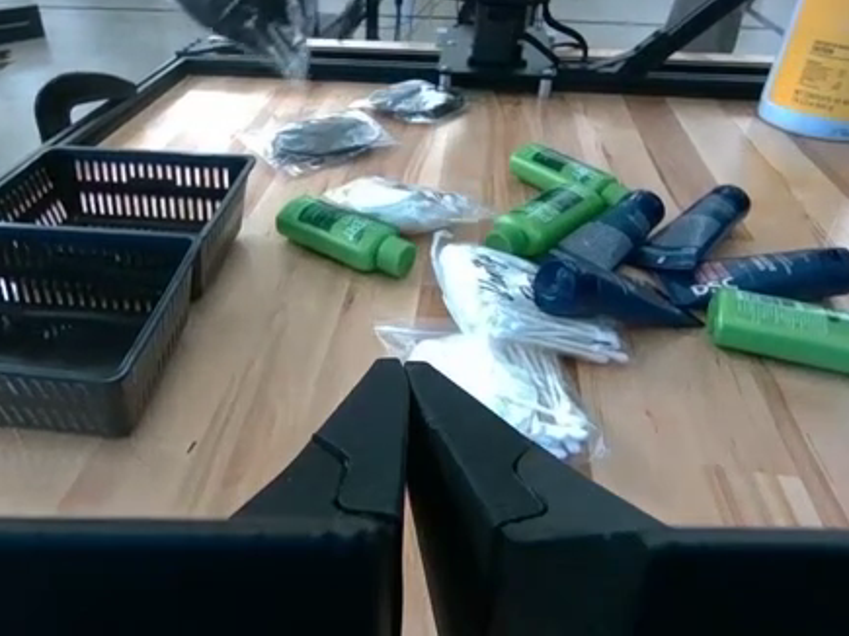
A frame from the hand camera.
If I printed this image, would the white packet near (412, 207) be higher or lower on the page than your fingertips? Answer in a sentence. In the image, the white packet near (412, 207) appears higher than the fingertips.
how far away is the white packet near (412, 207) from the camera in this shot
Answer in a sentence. That's 442 millimetres.
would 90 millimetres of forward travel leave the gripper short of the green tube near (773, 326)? yes
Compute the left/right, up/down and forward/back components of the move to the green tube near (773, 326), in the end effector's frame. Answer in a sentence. Move 217 millimetres right, 76 millimetres down and 208 millimetres forward.
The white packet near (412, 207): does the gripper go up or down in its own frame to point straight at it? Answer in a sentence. You'd move down.
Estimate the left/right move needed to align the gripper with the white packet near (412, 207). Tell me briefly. 38 millimetres right or so.
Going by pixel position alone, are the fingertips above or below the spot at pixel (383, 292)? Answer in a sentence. In the shot, the fingertips are below the spot at pixel (383, 292).
